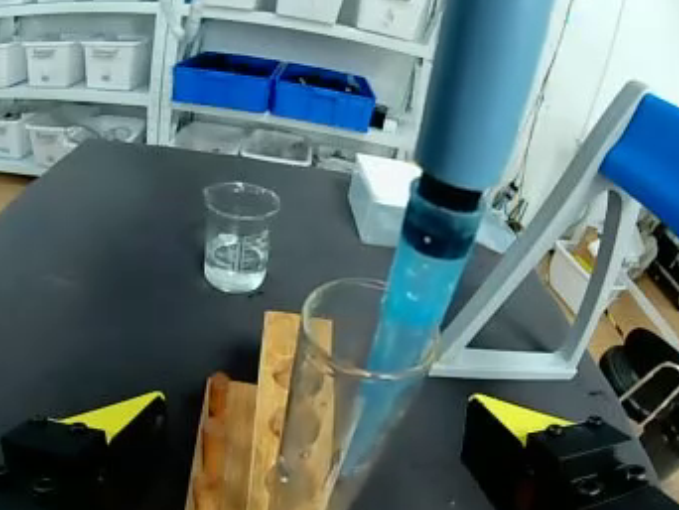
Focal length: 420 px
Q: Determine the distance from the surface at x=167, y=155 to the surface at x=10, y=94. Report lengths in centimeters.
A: About 170 centimeters apart.
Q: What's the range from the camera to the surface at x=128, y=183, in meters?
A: Roughly 0.49 meters from the viewpoint.
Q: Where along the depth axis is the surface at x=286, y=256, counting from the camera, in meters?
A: It's about 0.44 meters away.
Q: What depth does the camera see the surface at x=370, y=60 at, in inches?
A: Its depth is about 81 inches.
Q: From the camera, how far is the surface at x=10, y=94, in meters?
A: Roughly 1.45 meters.
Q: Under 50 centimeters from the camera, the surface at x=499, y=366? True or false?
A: True
